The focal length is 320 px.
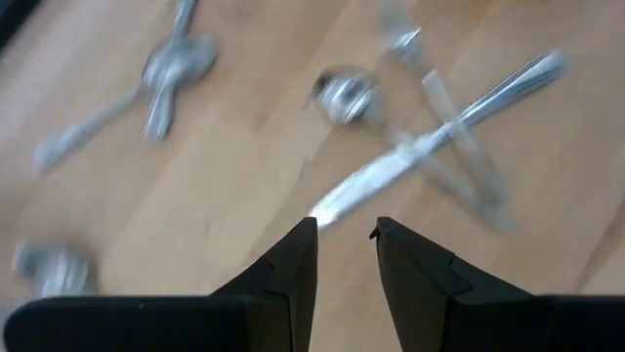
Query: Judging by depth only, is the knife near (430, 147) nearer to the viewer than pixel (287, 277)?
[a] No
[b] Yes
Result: [a]
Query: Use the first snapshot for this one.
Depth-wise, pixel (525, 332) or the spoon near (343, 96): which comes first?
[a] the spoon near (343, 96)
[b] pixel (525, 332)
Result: [b]
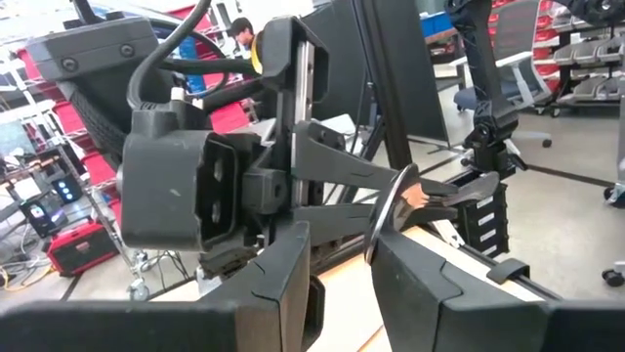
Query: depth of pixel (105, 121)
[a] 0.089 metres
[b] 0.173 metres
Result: [b]
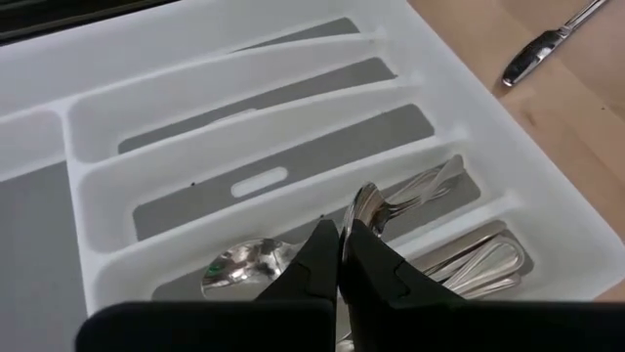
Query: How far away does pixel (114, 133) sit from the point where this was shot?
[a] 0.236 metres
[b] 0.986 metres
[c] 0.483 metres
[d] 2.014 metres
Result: [a]
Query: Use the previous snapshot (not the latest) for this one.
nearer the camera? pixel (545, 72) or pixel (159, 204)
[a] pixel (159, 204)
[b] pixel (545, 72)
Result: [a]
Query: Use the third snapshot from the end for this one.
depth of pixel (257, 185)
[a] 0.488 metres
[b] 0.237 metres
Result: [b]
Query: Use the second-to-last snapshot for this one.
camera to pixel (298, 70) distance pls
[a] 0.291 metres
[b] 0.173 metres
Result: [b]
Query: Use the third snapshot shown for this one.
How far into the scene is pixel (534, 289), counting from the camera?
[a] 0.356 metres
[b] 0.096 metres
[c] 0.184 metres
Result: [c]
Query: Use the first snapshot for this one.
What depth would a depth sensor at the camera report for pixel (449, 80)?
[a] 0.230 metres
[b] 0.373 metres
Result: [a]
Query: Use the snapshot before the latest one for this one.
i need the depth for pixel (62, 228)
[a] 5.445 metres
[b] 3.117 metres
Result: [b]
